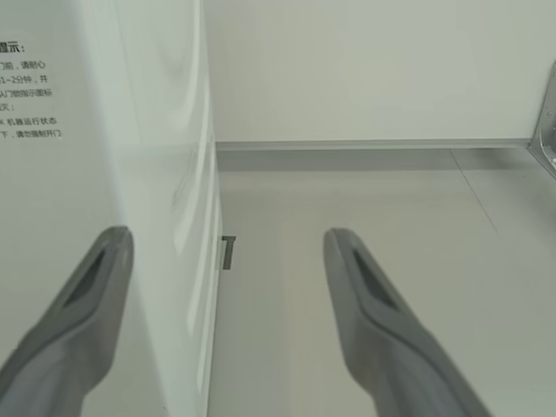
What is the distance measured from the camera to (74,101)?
20.2cm

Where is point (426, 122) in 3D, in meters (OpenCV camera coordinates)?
(0.259, -0.153, 0.904)

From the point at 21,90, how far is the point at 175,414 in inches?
10.59

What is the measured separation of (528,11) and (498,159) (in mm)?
308

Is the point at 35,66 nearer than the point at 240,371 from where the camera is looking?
Yes

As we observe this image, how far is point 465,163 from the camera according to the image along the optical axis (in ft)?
3.32

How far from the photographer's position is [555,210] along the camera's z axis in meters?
0.89

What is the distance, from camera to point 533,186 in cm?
94.8

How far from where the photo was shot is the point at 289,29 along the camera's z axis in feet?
2.56

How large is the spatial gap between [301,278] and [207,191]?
0.22m

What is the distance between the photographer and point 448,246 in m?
0.81

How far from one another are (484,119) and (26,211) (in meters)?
0.85

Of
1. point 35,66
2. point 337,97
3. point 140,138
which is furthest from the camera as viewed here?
point 337,97

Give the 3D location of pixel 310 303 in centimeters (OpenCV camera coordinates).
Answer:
(4.3, 13.3, 69.9)

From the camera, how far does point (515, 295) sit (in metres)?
0.73

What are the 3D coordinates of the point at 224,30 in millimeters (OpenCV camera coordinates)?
(-86, -284, 770)

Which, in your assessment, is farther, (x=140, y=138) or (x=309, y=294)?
(x=309, y=294)

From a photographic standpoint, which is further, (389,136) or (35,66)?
(389,136)

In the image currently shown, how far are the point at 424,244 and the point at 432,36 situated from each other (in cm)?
33.2

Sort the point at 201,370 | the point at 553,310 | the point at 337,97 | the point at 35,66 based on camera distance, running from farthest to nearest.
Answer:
the point at 337,97, the point at 553,310, the point at 201,370, the point at 35,66

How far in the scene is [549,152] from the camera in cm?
92.8

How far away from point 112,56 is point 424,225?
2.340 feet

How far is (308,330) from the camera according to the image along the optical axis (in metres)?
0.66
